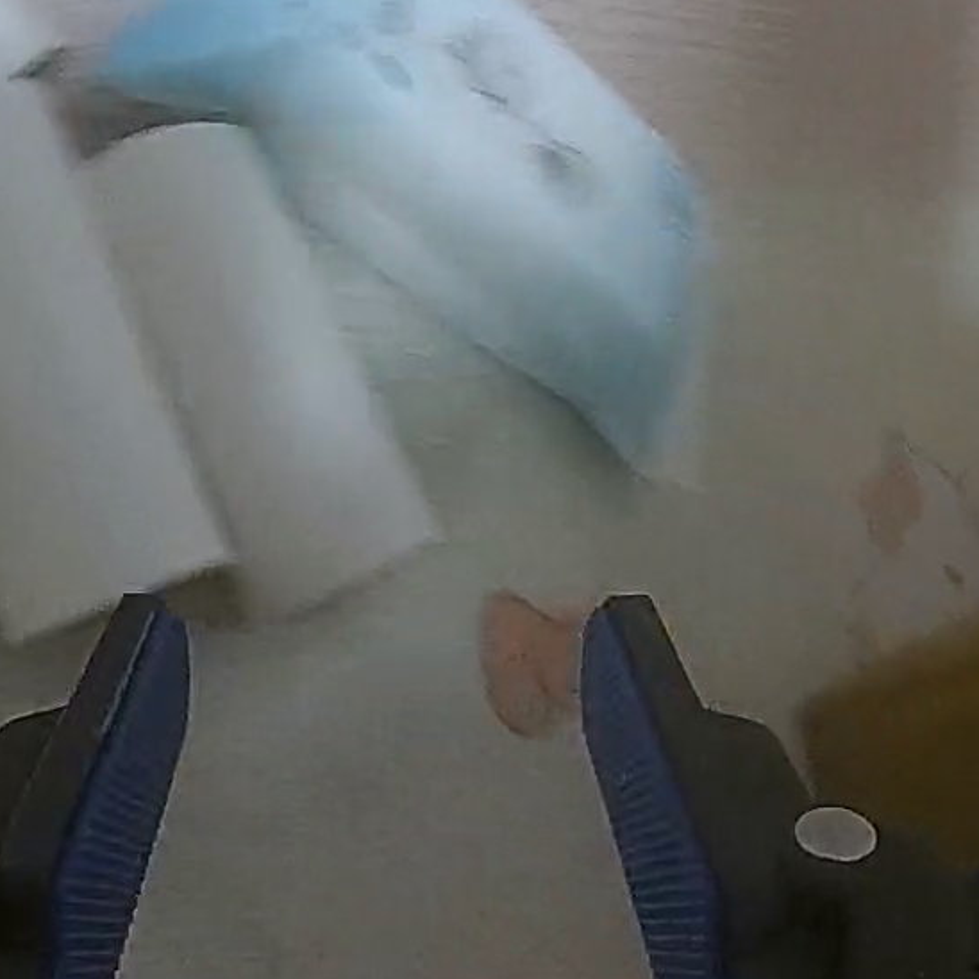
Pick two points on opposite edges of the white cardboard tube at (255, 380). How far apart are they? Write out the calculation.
Actual size ≈ 9.9 cm
Edge pixels: (142, 137), (351, 585)
Size in pixels = √((351 - 142)² + (585 - 137)²) = 494 px
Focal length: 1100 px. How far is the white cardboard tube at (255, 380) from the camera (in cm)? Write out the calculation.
Depth = focal length · actual size / size in pixels = 1100 · 9.9 / 494 = 22.0 cm
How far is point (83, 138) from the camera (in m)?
0.22
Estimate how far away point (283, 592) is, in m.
0.20
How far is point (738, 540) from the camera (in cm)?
32.7
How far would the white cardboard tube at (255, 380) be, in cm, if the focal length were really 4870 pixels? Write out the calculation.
Depth = focal length · actual size / size in pixels = 4870 · 9.9 / 494 = 97.6 cm
